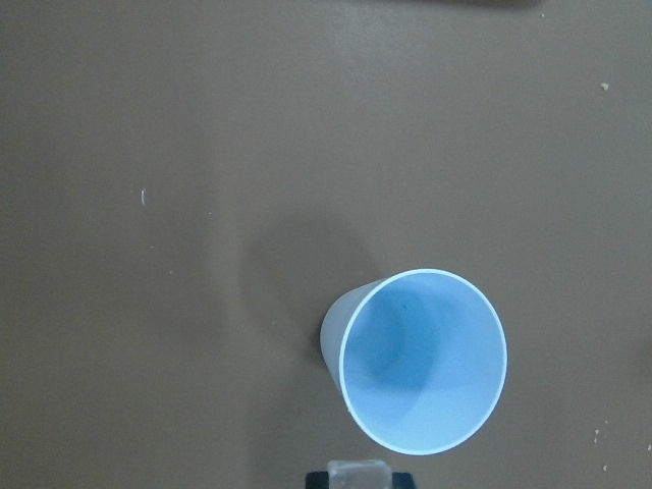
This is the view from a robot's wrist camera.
Operator: Give me the range from the camera to the point at x=18, y=50. Measure in m. Answer in JSON.
Robot: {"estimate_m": 0.247}
Operator: Give me the range from the camera to the point at x=214, y=40. Measure in m. Answer in JSON.
Robot: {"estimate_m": 0.270}
Operator: Give me the range from the camera to the point at x=408, y=250. Measure in m. Answer in JSON.
Robot: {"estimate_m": 0.288}
